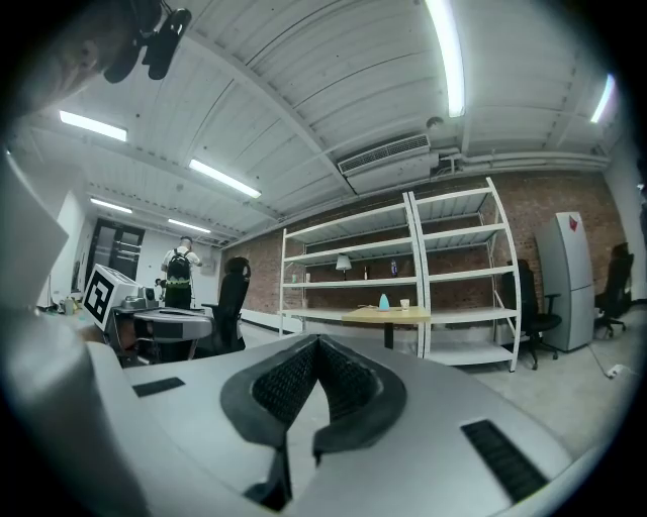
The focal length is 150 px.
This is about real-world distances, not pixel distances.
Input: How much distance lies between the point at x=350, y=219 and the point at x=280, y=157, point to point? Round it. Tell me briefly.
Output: Roughly 5 feet.
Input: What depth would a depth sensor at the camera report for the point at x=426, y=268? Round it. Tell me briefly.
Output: Close to 4 feet.
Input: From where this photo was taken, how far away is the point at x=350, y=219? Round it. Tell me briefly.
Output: About 6 feet from the camera.
